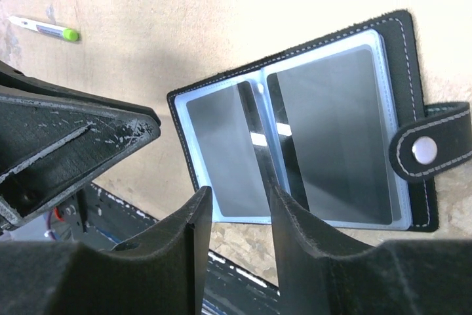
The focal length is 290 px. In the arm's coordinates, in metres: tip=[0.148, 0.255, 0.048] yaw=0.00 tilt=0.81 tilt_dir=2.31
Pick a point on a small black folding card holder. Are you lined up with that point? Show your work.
Small black folding card holder: pixel (430, 141)
Going straight down, the gripper lands at: (272, 172)
Offset right in the image ≈ 0.078 m
Offset up in the image ≈ 0.037 m
Image right, in the arm's axes = (cos(yaw), sin(yaw)) = (cos(0.00), sin(0.00)) = (1.000, 0.000)
Image up, in the arm's axes = (-sin(yaw), cos(yaw)) = (0.000, 1.000)
Move = offset right · image right + offset up · image up = 0.078 · (1.000, 0.000) + 0.037 · (0.000, 1.000) = (0.078, 0.037) m
New position = tip + move = (0.148, 0.255) + (0.078, 0.037) = (0.226, 0.292) m
Distance to move = √(0.078² + 0.037²) = 0.086 m
Lined up (within 0.02 m)? 0.086 ≥ 0.02, so no
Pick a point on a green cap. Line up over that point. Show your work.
Green cap: pixel (69, 33)
Going straight down, the gripper lands at: (272, 172)
Offset right in the image ≈ -0.204 m
Offset up in the image ≈ 0.090 m
Image right, in the arm's axes = (cos(yaw), sin(yaw)) = (cos(0.00), sin(0.00)) = (1.000, 0.000)
Image up, in the arm's axes = (-sin(yaw), cos(yaw)) = (0.000, 1.000)
Move = offset right · image right + offset up · image up = -0.204 · (1.000, 0.000) + 0.090 · (0.000, 1.000) = (-0.204, 0.090) m
New position = tip + move = (0.148, 0.255) + (-0.204, 0.090) = (-0.056, 0.345) m
Distance to move = √((-0.204)² + 0.090²) = 0.223 m
Already lined up (within 0.02 m)? 0.223 ≥ 0.02, so no
